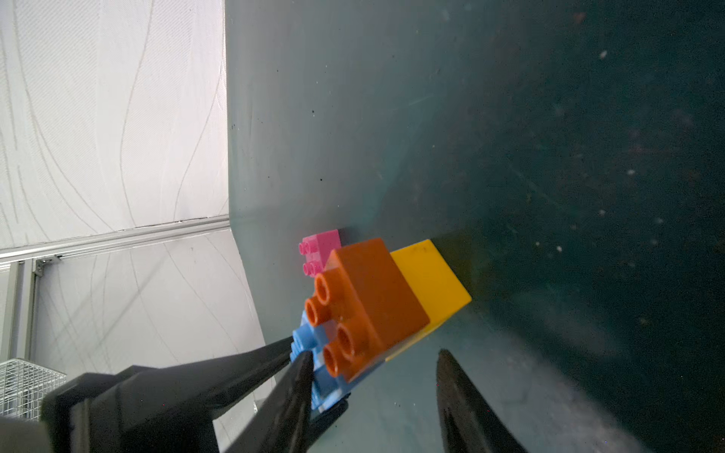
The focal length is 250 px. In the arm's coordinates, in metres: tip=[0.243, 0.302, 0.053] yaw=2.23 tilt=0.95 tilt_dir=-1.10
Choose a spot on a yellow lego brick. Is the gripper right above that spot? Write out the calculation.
Yellow lego brick: at (441, 295)
Spot straight below the gripper: (369, 367)
Gap right in the picture ≈ 0.005 m
Gap up in the picture ≈ 0.019 m
Picture right, in the arm's axes = (cos(yaw), sin(yaw)) = (cos(2.23), sin(2.23)) = (-0.612, 0.790)
Picture up, in the arm's axes = (-sin(yaw), cos(yaw)) = (-0.790, -0.612)
Move = gap right × picture right + gap up × picture up = 0.005 × (-0.612, 0.790) + 0.019 × (-0.790, -0.612) = (-0.018, -0.008) m
New position = tip + move = (0.243, 0.302) + (-0.018, -0.008) = (0.225, 0.294) m
Distance to move = √((-0.018)² + (-0.008)²) = 0.01970 m
Lined up (within 0.02 m)? 0.01970 < 0.02, so yes
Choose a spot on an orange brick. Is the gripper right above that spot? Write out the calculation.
Orange brick: at (363, 295)
Spot straight below the gripper: (369, 367)
Gap right in the picture ≈ 0.003 m
Gap up in the picture ≈ 0.032 m
Picture right, in the arm's axes = (cos(yaw), sin(yaw)) = (cos(2.23), sin(2.23)) = (-0.612, 0.790)
Picture up, in the arm's axes = (-sin(yaw), cos(yaw)) = (-0.790, -0.612)
Move = gap right × picture right + gap up × picture up = 0.003 × (-0.612, 0.790) + 0.032 × (-0.790, -0.612) = (-0.027, -0.017) m
New position = tip + move = (0.243, 0.302) + (-0.027, -0.017) = (0.216, 0.285) m
Distance to move = √((-0.027)² + (-0.017)²) = 0.032 m
Lined up (within 0.02 m)? 0.032 ≥ 0.02, so no
